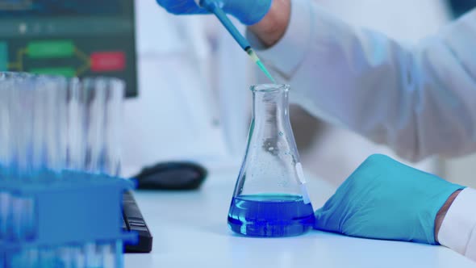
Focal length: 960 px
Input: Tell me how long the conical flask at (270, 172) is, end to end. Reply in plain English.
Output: The longest side of the conical flask at (270, 172) is approximately 0.144 m.
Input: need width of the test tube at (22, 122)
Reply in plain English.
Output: The real width of the test tube at (22, 122) is roughly 0.016 m.
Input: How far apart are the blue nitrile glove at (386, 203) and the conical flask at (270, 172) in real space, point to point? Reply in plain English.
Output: The 3D distance between the blue nitrile glove at (386, 203) and the conical flask at (270, 172) comes to 0.113 m.
